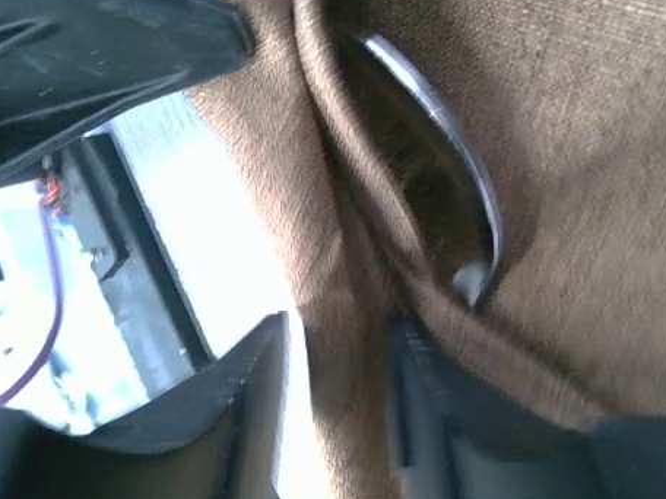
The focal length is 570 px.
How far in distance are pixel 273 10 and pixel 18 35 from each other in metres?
0.050

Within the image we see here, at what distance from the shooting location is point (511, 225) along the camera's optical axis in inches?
4.82

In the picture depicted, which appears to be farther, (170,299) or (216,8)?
(170,299)

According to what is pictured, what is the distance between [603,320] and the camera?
0.113 meters

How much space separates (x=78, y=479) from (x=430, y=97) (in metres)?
0.102

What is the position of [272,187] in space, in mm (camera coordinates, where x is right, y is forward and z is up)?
(-14, 132, 14)

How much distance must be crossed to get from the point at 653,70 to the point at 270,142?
0.077 metres

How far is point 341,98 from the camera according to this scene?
4.85 inches

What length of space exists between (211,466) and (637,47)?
0.091 metres

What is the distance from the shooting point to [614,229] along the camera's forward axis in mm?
105

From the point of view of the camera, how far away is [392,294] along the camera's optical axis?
0.143 meters

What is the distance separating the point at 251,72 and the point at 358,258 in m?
0.049

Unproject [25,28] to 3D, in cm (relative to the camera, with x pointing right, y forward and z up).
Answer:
(-5.7, 10.8, 4.1)

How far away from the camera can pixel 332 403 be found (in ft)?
0.474

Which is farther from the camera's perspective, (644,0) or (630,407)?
(630,407)

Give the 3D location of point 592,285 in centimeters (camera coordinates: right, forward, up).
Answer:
(5.2, 11.2, -0.7)

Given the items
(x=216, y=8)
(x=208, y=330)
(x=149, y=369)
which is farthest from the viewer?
(x=149, y=369)

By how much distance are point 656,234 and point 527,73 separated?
0.038 metres

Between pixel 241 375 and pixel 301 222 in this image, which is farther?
pixel 301 222

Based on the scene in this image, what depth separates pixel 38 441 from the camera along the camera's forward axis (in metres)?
0.039

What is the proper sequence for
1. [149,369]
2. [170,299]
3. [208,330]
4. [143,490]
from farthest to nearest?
1. [149,369]
2. [170,299]
3. [208,330]
4. [143,490]

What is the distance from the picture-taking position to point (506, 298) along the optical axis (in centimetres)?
13.0

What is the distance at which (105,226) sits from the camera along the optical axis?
1.090ft
